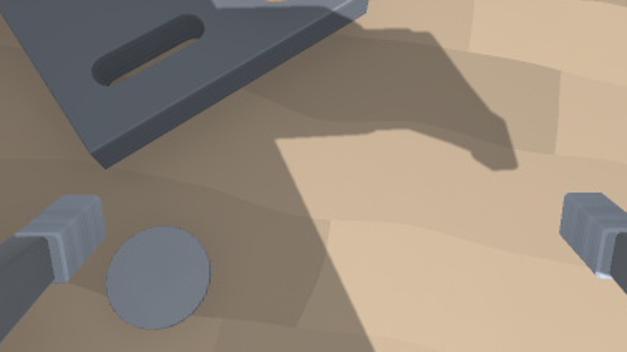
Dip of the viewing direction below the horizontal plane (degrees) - 72 deg
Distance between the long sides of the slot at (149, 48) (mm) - 9 millimetres
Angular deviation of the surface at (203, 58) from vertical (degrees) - 90 deg
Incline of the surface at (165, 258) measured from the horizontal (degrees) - 0 deg
